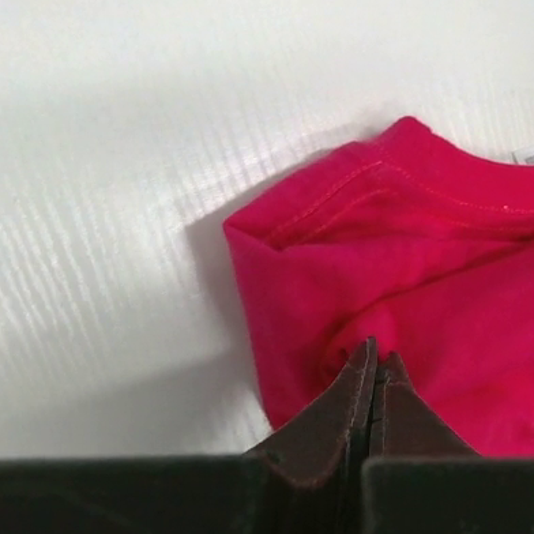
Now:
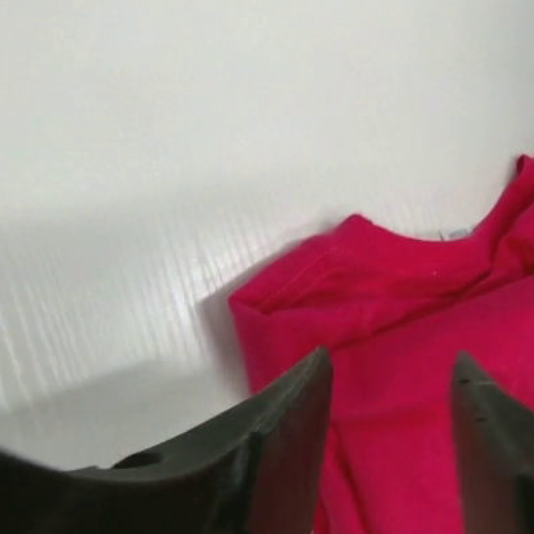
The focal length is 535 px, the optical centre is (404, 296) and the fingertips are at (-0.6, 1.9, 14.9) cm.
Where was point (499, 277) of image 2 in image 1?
out of view
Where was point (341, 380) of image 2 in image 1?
[385, 345]
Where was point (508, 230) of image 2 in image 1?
out of view
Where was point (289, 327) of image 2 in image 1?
[308, 269]
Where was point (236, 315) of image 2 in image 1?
[235, 247]
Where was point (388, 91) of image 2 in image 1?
out of view
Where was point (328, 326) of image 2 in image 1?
[362, 270]
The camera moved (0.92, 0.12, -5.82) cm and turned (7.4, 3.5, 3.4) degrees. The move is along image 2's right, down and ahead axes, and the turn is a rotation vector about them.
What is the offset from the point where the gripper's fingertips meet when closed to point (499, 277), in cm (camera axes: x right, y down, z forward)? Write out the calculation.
Same point in image 1: out of view, so can't triangulate
Depth by eye ≈ 29.5 cm
Right of the camera = (x − centre x) × depth ÷ focal length = (499 − 404) × 29.5 ÷ 535 = 5.2 cm
Down from the camera = (y − centre y) × depth ÷ focal length = (277 − 296) × 29.5 ÷ 535 = -1.0 cm
From the fingertips = (right, down, depth) − fingertips = (5.2, -1.0, 29.5) − (-0.6, 1.9, 14.9) = (5.8, -2.9, 14.6) cm
Between the fingers? no
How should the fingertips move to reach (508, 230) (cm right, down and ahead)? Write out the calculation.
Same point in image 1: out of view, so can't triangulate
Depth by eye ≈ 30.8 cm
Right of the camera = (x − centre x) × depth ÷ focal length = (508 − 404) × 30.8 ÷ 535 = 6.0 cm
Down from the camera = (y − centre y) × depth ÷ focal length = (230 − 296) × 30.8 ÷ 535 = -3.8 cm
From the fingertips = (right, down, depth) − fingertips = (6.0, -3.8, 30.8) − (-0.6, 1.9, 14.9) = (6.6, -5.7, 15.9) cm
Between the fingers? no
